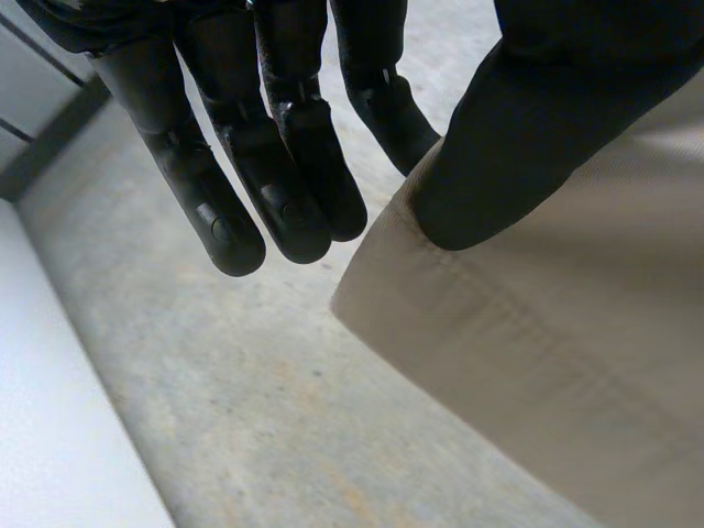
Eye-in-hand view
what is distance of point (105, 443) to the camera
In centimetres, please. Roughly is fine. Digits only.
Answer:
67
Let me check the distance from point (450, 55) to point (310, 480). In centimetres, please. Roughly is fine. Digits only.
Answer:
73
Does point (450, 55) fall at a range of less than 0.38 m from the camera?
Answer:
No.
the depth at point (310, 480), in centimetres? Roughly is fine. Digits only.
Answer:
57
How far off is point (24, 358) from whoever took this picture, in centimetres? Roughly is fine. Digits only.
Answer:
70
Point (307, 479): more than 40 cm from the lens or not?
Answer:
Yes.
